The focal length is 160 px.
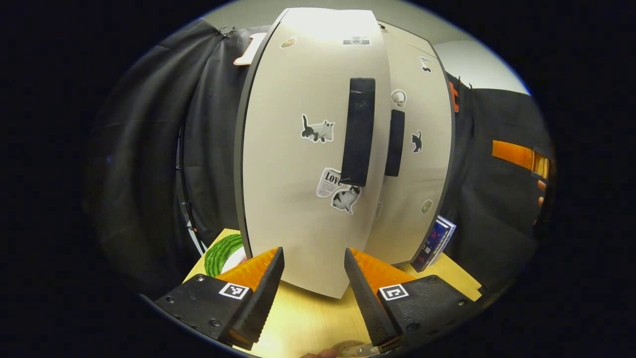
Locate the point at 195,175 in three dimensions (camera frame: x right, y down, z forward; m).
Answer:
(-0.545, -0.033, 0.556)

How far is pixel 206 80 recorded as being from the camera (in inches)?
18.05

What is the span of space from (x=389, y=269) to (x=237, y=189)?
0.959ft

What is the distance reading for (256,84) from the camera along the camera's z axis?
225 millimetres

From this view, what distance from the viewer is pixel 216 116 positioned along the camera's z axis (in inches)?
21.49

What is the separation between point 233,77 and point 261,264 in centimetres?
80.7

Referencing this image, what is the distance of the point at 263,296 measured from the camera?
0.066 metres

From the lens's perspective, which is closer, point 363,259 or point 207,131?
point 363,259

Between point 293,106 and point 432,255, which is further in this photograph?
point 432,255

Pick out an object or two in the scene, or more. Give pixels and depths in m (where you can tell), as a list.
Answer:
- blue box (436, 241): 0.376 m
- light wooden table (308, 318)
- green striped coaster (222, 251): 0.394 m

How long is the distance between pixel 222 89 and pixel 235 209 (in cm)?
65.0

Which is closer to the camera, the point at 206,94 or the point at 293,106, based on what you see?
the point at 293,106

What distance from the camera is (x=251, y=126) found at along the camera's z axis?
24.6 cm

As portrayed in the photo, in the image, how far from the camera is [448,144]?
0.837 ft

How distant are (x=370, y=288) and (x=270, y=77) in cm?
33.6

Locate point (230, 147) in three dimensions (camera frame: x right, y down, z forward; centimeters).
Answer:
(-37.4, -16.6, 59.9)

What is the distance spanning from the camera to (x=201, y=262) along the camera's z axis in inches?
16.59

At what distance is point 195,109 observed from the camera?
480 millimetres
